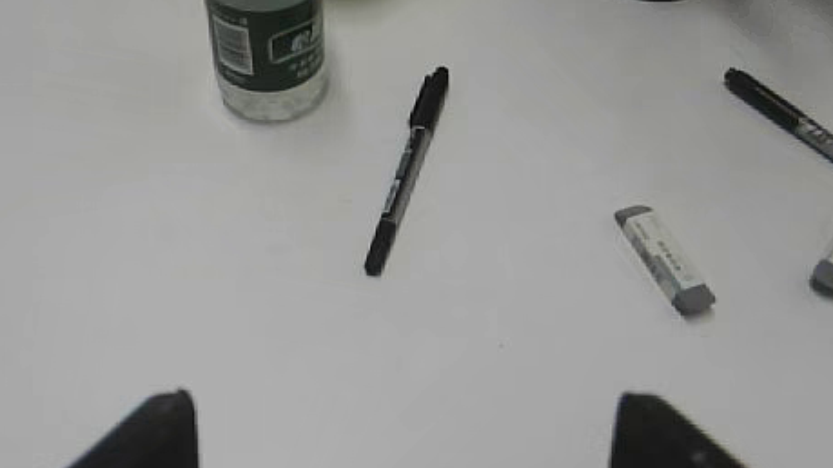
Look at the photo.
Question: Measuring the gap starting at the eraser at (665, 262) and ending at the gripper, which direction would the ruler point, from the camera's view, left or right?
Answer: left

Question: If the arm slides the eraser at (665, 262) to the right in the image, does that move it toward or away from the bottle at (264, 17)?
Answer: away from

